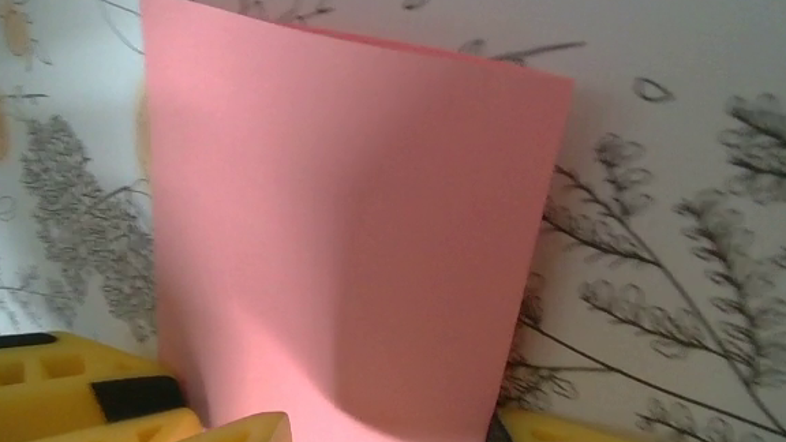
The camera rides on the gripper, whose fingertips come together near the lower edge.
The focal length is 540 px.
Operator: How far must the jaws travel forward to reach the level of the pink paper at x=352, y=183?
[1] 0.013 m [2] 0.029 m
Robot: 1
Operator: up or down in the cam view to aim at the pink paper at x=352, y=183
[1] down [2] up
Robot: 2
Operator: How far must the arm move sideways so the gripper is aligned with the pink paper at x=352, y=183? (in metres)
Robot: Left: 0.006 m
